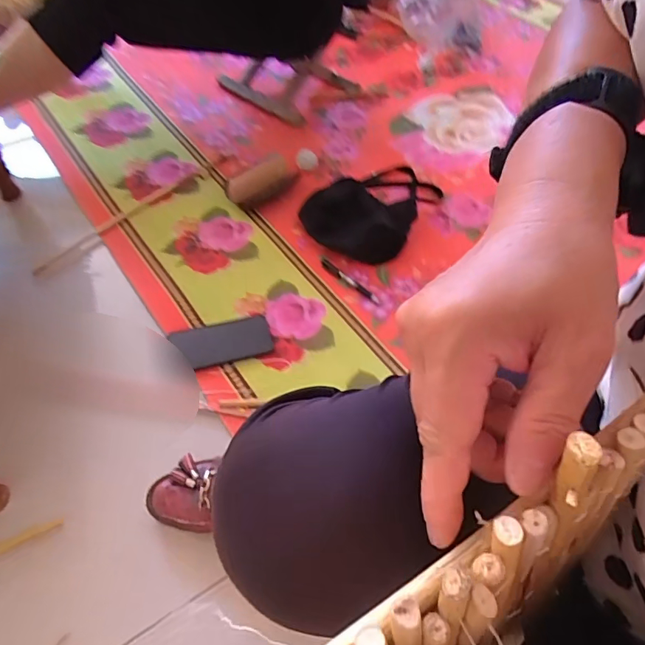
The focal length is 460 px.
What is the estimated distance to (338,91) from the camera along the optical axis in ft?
3.90

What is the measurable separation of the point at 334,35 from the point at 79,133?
2.067 feet

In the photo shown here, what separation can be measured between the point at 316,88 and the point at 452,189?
44.2 cm

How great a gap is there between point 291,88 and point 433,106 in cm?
36.4

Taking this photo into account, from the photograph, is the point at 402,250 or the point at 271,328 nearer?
the point at 271,328

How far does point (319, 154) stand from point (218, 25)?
1.375 ft

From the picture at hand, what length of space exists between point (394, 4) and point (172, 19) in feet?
1.74

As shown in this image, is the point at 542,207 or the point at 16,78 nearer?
the point at 542,207

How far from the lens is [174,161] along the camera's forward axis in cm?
100.0

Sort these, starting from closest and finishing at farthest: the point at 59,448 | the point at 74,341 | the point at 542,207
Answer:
the point at 542,207, the point at 59,448, the point at 74,341

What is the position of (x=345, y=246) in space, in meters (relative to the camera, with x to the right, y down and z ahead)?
(0.043, -0.139, 0.853)

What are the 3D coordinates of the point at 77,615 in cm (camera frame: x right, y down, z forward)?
(-28.5, 34.2, 54.0)

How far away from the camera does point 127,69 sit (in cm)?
117.6

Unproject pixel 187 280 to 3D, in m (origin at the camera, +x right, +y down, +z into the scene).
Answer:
(-0.240, -0.076, 0.825)

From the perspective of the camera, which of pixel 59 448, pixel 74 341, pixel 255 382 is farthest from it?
pixel 74 341

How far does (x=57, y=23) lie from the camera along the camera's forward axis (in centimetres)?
89.4

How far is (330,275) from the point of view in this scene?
857mm

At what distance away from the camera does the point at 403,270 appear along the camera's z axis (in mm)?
867

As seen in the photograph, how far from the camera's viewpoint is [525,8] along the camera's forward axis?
4.659 feet

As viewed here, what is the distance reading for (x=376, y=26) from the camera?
116.6 cm

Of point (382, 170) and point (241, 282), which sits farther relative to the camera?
point (382, 170)

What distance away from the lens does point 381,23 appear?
117.0 cm

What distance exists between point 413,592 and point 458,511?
0.03 meters
